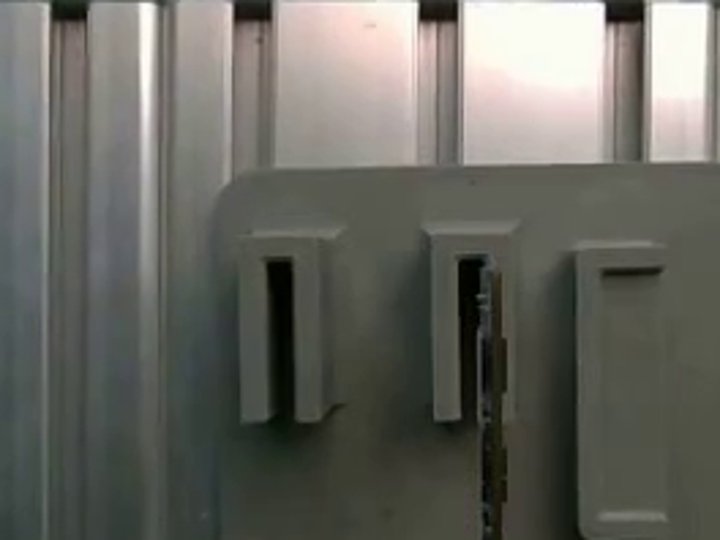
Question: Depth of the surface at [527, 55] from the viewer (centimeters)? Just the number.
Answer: 22.7

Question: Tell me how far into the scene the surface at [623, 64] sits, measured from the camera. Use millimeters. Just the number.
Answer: 230

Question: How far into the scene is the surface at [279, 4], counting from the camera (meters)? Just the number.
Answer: 0.230

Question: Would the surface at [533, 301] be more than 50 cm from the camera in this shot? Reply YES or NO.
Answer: NO.

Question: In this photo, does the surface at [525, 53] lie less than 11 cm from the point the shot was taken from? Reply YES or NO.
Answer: NO.

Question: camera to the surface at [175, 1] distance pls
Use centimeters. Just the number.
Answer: 23.2

